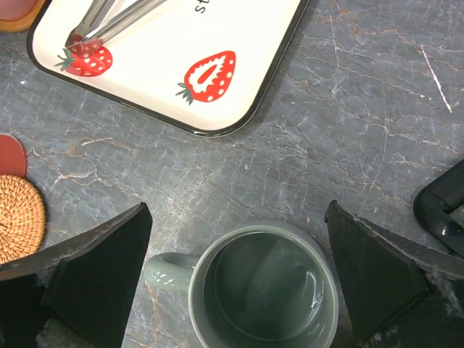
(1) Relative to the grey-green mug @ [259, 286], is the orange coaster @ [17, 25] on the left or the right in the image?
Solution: Left
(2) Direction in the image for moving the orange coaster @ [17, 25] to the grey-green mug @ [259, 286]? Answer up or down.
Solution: Down
